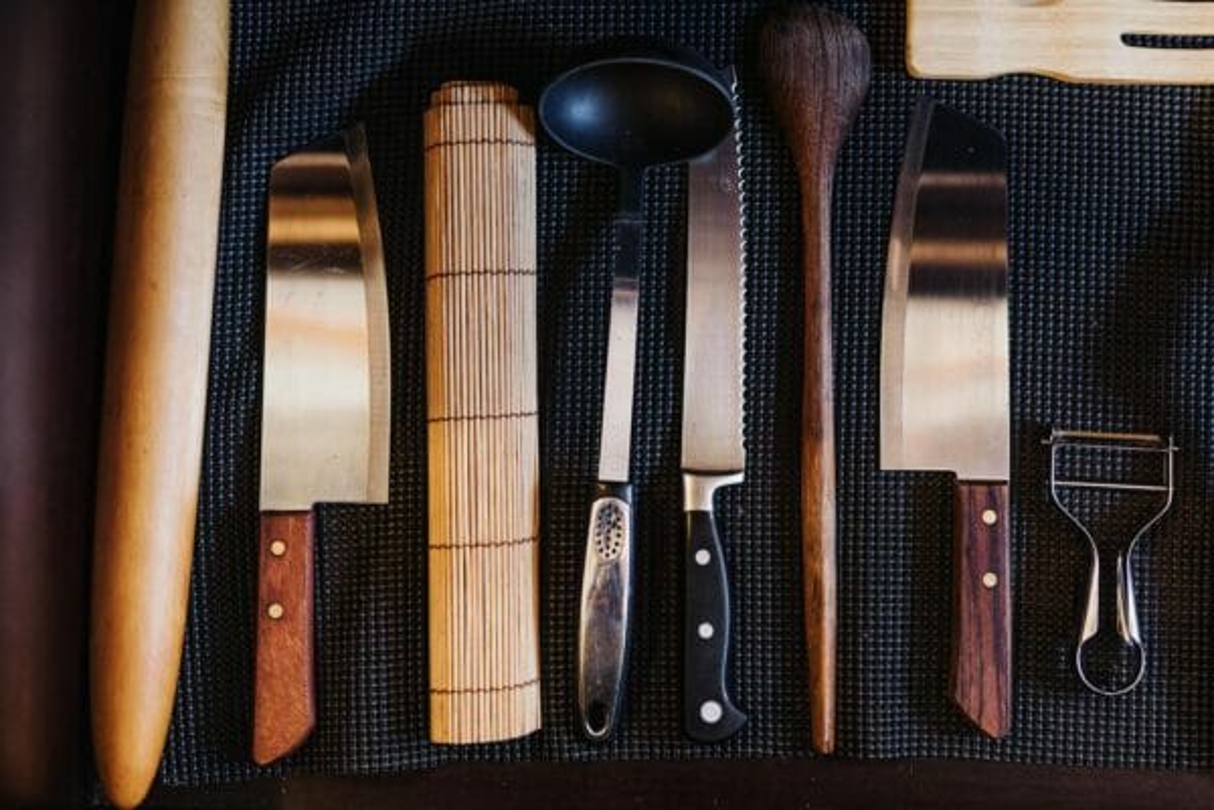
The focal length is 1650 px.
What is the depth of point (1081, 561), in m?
0.74
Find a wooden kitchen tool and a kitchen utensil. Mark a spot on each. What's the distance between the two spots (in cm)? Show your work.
Wooden kitchen tool: pixel (480, 412), depth ≈ 72.6 cm
Kitchen utensil: pixel (626, 136), depth ≈ 74.3 cm
Offset in the image plane ≈ 14.0 cm
Depth offset = 74.3 - 72.6 = 1.7 cm
Straight-line distance = sqrt(offset in the image plane^2 + depth offset^2) = sqrt(14.0^2 + 1.7^2) = 14.1 cm
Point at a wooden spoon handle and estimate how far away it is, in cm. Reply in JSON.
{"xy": [818, 470], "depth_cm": 73.1}
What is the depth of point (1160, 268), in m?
0.75
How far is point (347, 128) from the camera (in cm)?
75.5
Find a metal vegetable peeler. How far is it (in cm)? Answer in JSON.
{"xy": [1125, 553], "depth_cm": 73.5}
